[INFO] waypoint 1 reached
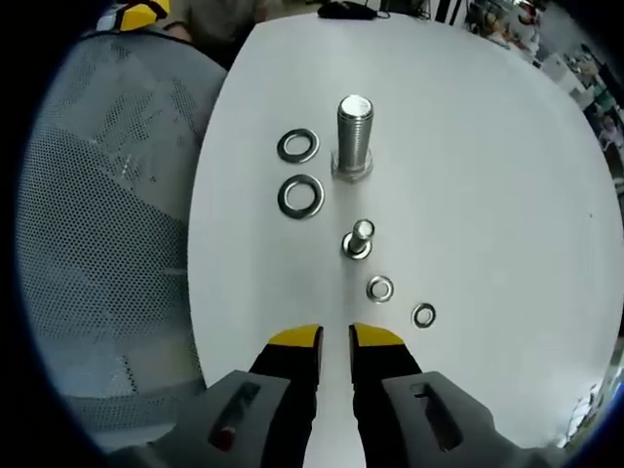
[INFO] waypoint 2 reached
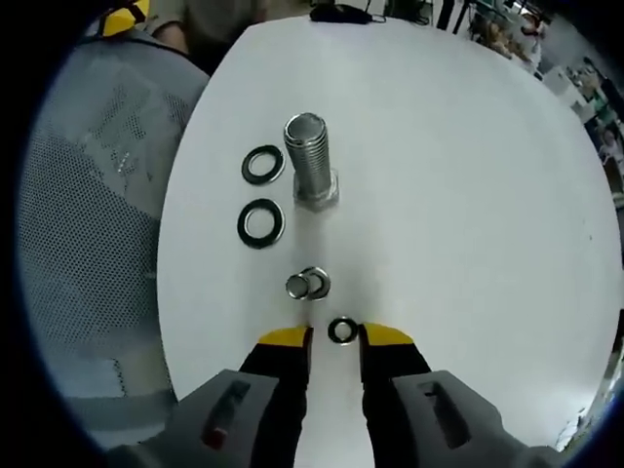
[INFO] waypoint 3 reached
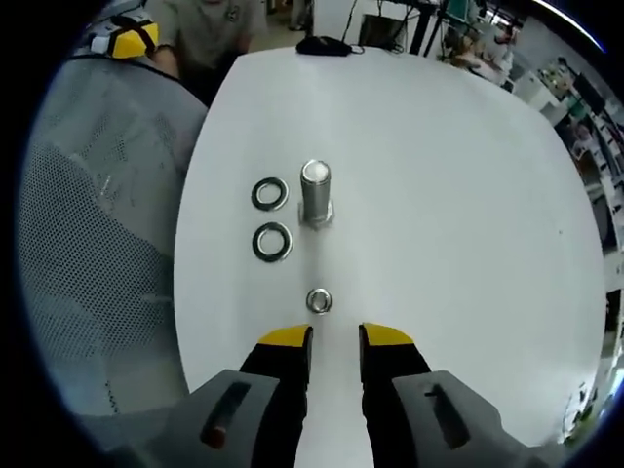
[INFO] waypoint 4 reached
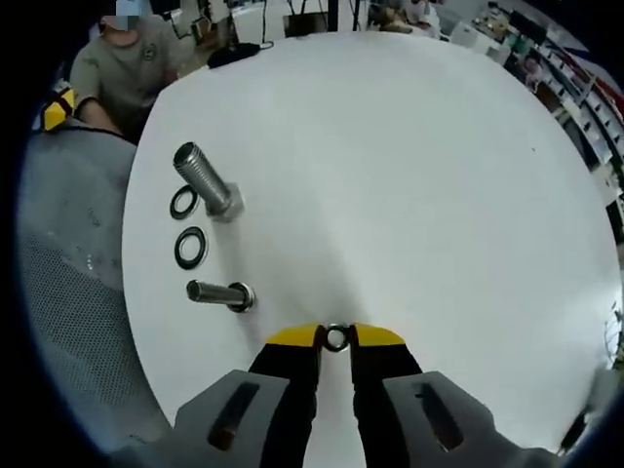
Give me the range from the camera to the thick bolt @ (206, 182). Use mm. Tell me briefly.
Looks like 110 mm.

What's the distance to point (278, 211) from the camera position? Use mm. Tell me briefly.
Roughly 152 mm.

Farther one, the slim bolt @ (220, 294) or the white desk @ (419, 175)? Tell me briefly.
The white desk, it's more distant.

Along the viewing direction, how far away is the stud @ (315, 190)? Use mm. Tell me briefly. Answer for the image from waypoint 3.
Maybe 127 mm.

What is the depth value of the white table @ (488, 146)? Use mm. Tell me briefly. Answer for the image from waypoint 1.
It's 154 mm away.

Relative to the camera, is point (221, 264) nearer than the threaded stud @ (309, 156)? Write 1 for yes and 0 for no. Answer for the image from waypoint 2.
0

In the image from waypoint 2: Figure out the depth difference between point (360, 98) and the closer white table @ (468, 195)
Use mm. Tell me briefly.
It's 26 mm deeper.

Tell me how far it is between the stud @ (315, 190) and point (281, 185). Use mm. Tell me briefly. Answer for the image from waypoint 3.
Straight line: 78 mm.

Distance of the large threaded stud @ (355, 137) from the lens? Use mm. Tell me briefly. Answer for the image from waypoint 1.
Looks like 107 mm.

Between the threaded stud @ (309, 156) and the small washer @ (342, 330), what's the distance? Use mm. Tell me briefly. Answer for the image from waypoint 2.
The distance is about 106 mm.

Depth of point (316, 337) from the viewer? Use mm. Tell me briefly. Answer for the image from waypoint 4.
The camera is 90 mm from point (316, 337).

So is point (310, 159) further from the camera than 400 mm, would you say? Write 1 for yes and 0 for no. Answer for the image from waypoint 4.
0

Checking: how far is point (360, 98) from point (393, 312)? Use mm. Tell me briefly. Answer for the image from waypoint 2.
They're about 187 mm apart.

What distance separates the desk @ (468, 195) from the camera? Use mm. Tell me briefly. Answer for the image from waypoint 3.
I'd estimate 202 mm.

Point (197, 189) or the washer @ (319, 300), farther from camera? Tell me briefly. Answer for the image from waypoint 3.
That would be point (197, 189).

